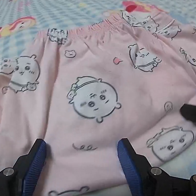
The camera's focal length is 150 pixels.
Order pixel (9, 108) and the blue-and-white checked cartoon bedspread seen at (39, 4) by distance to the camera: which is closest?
pixel (9, 108)
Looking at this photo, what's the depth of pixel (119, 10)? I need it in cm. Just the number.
33
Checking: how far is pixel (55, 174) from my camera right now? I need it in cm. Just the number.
9
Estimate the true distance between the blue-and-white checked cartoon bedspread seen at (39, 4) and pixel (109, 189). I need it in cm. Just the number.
55
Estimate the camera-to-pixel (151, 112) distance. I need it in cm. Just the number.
12
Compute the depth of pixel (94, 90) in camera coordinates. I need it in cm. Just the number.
13
